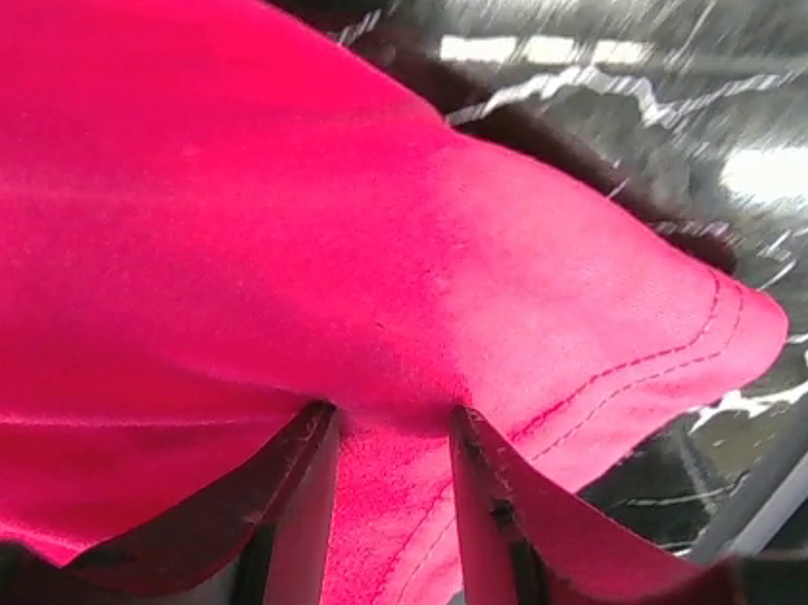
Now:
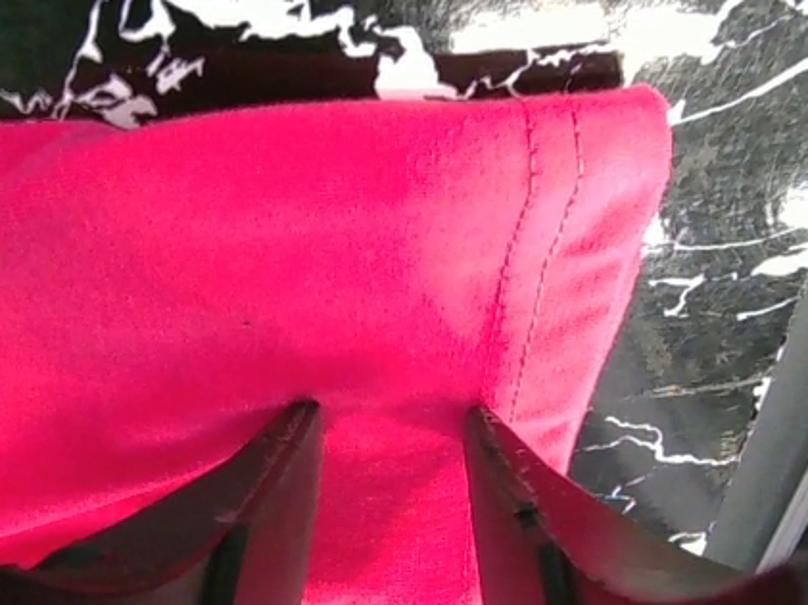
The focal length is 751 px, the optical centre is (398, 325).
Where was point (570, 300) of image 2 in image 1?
moved
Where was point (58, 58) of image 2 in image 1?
moved
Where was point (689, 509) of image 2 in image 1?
out of view
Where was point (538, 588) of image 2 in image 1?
on the gripper
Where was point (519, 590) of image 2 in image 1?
on the gripper
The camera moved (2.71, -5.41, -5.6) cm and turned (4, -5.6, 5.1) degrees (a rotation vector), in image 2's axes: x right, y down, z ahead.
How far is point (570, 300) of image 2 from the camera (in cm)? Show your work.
Same point in image 1: it moved, so can't triangulate
Estimated depth ~ 12.8 cm
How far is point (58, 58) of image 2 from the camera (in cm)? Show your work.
Same point in image 1: it moved, so can't triangulate
Estimated depth ~ 10.0 cm
